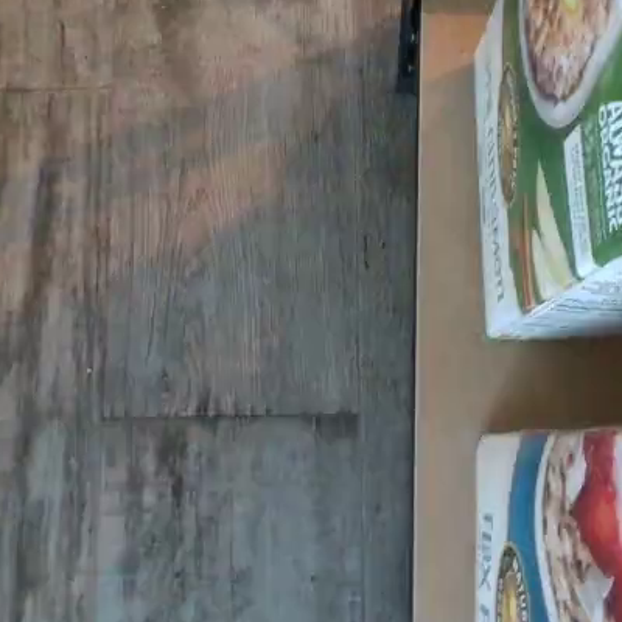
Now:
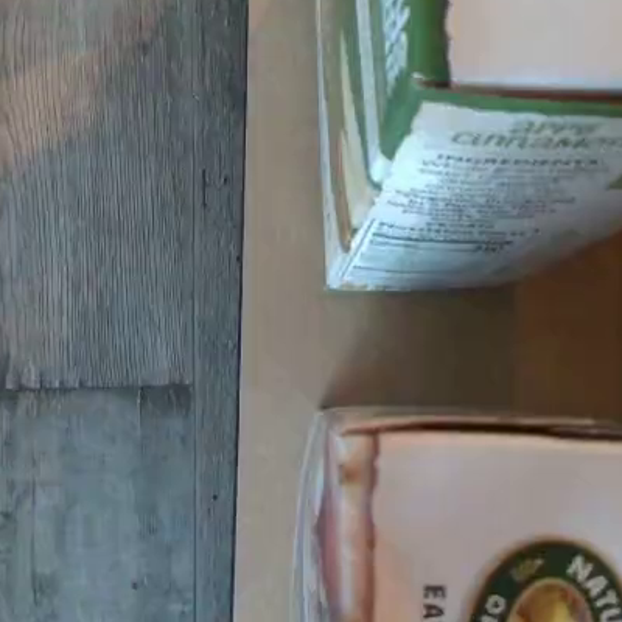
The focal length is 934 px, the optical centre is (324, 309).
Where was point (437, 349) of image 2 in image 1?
[576, 386]
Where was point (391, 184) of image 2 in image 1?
[591, 278]
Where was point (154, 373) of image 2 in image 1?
[327, 404]
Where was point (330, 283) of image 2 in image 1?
[490, 333]
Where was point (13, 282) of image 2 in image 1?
[212, 329]
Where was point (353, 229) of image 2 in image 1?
[541, 300]
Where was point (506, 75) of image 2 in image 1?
out of view
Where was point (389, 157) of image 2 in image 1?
[600, 265]
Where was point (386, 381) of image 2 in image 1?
[534, 412]
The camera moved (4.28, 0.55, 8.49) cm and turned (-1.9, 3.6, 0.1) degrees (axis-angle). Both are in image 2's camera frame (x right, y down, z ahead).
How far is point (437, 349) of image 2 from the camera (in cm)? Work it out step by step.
Match in image 1: (576, 386)
Lens distortion: small
Without the rotation = (576, 386) rotated by (1.9, -3.6, -0.1) degrees = (514, 354)
Parallax in x = 514 - 437 = 77 px
Pixels from centre = 514 - 324 = 190 px
Depth = (focal length · move right - pixels from centre · move ahead) / parallax = (934 · 4.28 - 190 · 8.49) / 77 = (3997.52 - 1613.1) / 77 = 2384.42 / 77 = 31.0 cm
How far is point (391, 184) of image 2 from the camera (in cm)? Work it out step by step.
Match in image 1: (591, 278)
Lens distortion: small
Without the rotation = (591, 278) rotated by (1.9, -3.6, -0.1) degrees = (529, 247)
Parallax in x = 529 - 391 = 138 px
Pixels from centre = 529 - 324 = 205 px
Depth = (focal length · move right - pixels from centre · move ahead) / parallax = (934 · 4.28 - 205 · 8.49) / 138 = (3997.52 - 1740.45) / 138 = 2257.07 / 138 = 16.4 cm
